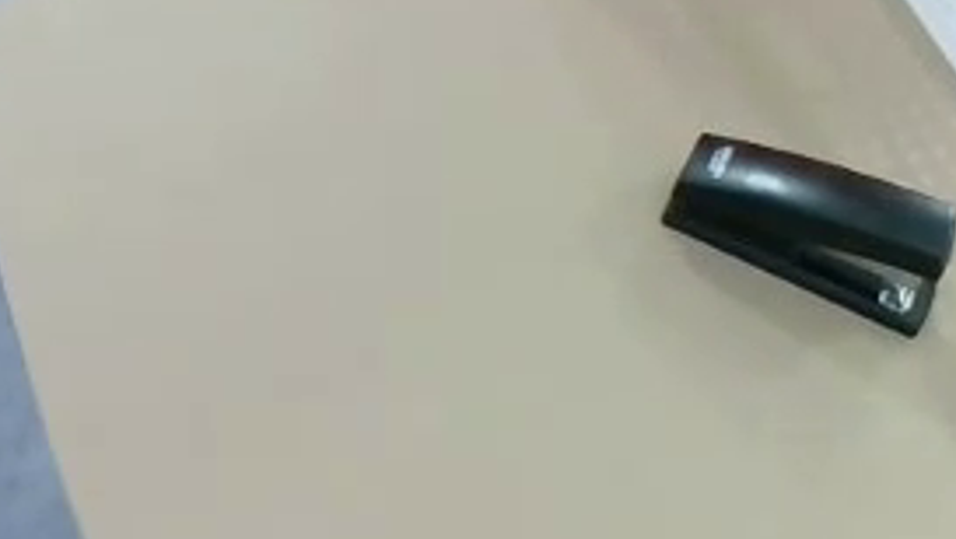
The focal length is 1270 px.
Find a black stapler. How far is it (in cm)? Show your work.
Position in the image: (856, 239)
Opposite edges: (683, 172), (940, 274)
Size in pixels = sqrt((940 - 683)**2 + (274 - 172)**2) = 277 px
Physical size ~ 11.0 cm
Distance = focal length * physical size / size in pixels = 1270 * 11.0 / 277 = 50.4 cm
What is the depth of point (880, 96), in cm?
58.5
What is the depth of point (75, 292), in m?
0.477
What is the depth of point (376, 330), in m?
0.494
